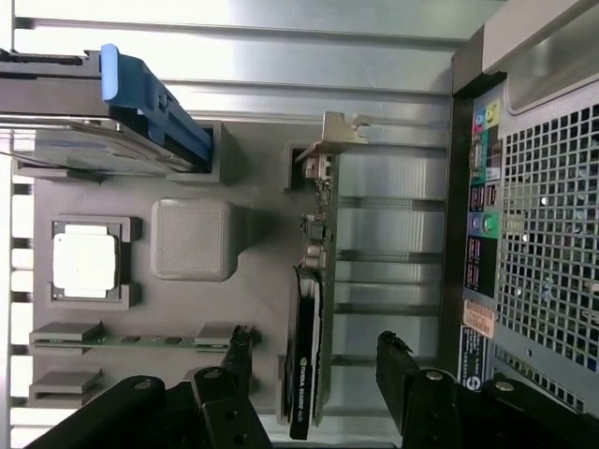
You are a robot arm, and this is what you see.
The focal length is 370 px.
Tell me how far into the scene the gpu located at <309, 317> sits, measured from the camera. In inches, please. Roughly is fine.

8

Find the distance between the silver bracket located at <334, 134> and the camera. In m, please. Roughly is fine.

0.15

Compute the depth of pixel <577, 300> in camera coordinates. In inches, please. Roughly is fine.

6

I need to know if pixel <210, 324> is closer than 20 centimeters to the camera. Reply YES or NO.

NO

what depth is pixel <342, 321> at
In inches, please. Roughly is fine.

11

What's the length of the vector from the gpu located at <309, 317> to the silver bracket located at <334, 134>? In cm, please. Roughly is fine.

10

